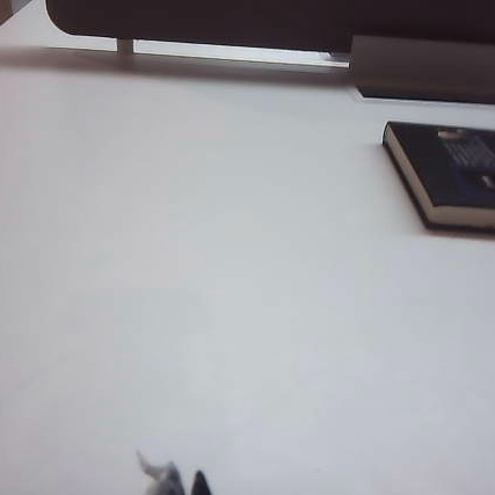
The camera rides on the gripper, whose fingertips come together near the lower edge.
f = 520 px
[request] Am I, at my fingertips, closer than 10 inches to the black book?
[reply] No.
